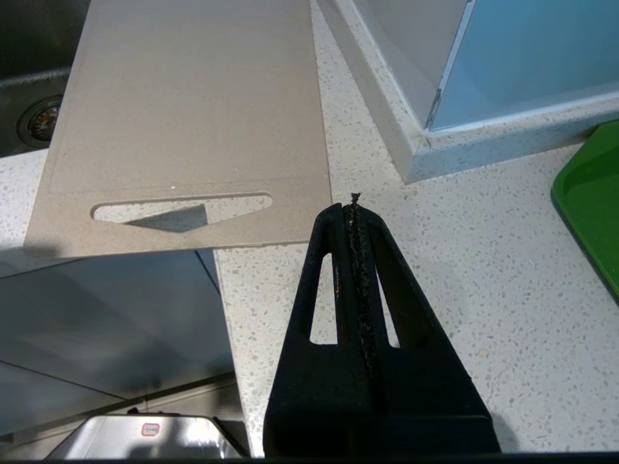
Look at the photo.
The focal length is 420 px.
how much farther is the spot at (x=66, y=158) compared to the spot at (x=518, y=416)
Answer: 3.5 inches
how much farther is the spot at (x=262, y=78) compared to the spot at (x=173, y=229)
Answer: 2.1 inches
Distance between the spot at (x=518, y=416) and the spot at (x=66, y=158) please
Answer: 15.8 inches
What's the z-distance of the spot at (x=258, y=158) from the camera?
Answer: 13.9 inches
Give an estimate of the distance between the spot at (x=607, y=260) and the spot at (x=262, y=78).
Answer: 12.8 inches
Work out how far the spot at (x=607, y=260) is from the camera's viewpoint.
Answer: 12.4 inches
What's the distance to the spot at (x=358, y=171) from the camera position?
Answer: 14.1 inches
